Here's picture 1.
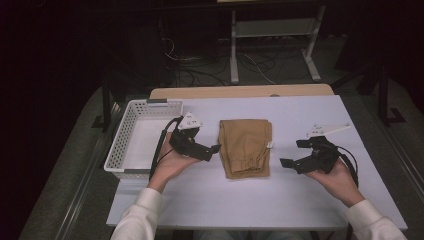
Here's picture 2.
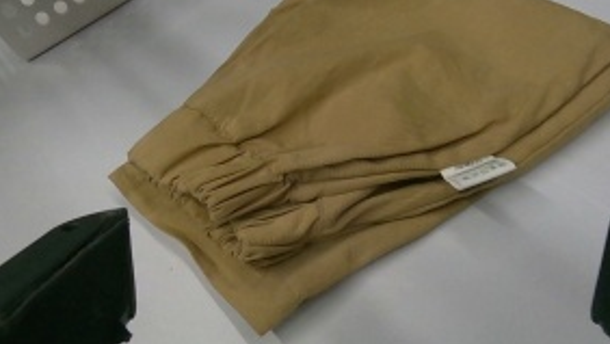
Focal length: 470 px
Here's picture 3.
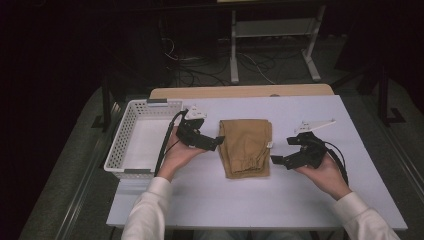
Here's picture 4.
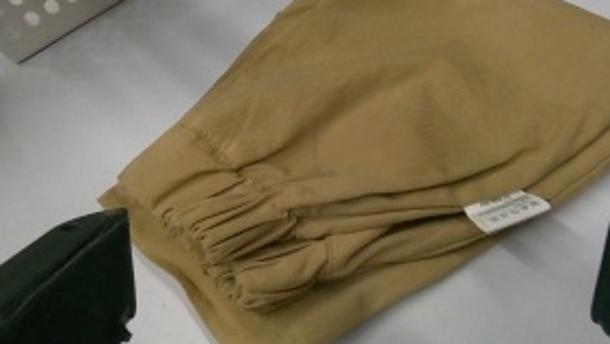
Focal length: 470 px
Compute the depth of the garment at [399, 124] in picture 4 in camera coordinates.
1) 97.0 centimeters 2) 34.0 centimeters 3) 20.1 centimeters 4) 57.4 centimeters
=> 3) 20.1 centimeters
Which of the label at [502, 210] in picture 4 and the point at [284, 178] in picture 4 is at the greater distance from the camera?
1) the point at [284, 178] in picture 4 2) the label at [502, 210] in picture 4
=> 1) the point at [284, 178] in picture 4
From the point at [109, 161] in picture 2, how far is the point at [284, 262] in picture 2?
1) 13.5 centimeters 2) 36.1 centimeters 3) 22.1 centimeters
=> 1) 13.5 centimeters
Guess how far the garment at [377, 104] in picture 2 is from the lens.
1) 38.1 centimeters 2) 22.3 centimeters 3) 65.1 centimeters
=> 2) 22.3 centimeters
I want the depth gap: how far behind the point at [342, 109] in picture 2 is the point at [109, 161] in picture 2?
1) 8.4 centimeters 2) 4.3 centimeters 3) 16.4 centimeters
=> 2) 4.3 centimeters
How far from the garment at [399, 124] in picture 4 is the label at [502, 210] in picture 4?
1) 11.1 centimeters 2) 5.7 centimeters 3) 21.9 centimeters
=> 2) 5.7 centimeters
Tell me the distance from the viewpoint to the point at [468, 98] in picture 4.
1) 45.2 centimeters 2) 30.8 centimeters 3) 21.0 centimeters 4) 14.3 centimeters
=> 3) 21.0 centimeters
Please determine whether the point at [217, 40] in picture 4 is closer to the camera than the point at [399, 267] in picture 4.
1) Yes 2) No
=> 2) No
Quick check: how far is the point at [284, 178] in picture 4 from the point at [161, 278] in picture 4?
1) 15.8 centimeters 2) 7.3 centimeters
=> 2) 7.3 centimeters
